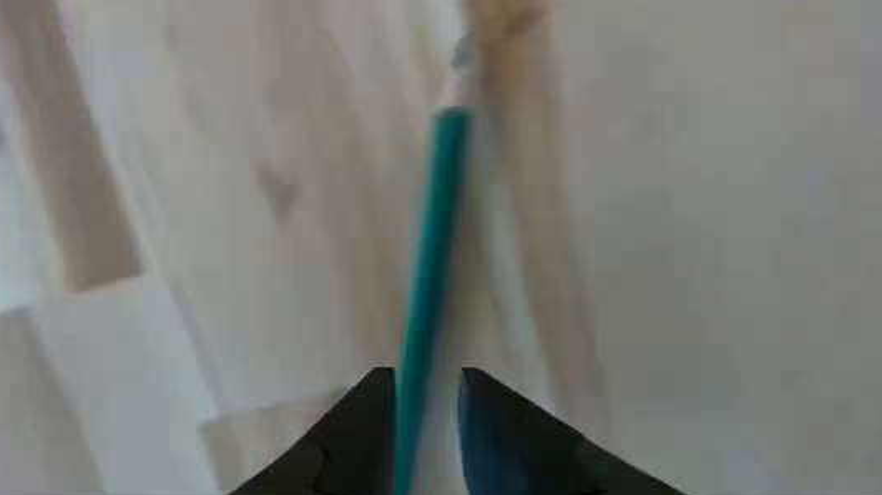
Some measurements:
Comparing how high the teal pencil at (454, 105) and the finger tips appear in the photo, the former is higher.
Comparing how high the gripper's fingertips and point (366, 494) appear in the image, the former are higher.
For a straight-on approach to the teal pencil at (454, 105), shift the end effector 5 millimeters right and 56 millimeters up.
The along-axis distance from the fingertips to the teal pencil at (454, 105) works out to 28 millimeters.
